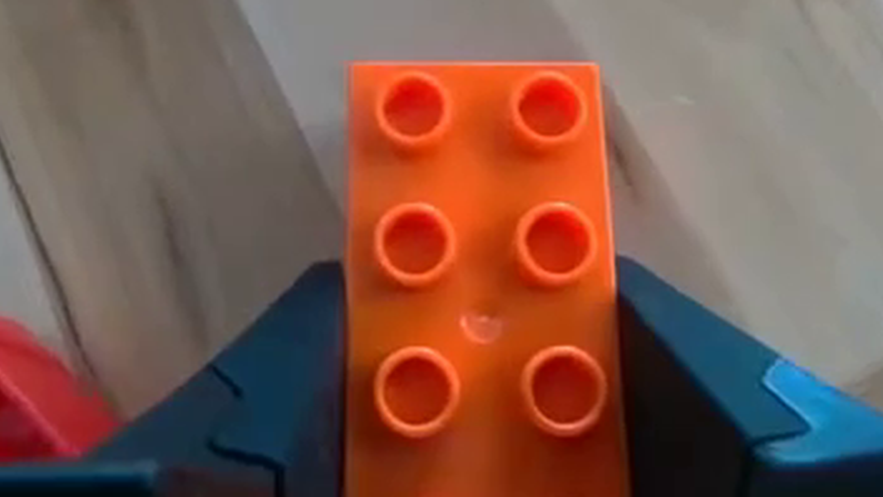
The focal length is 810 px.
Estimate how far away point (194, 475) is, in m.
0.045
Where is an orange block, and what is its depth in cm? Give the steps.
Pixel: (487, 468)
Opposite edges: (349, 335), (615, 335)
Apparent size = 615 - 349 = 266 px
Physical size ≈ 2.9 cm
Distance = focal length * physical size / apparent size = 810 * 2.9 / 266 = 8.8 cm
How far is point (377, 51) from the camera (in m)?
0.124
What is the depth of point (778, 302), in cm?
11.1
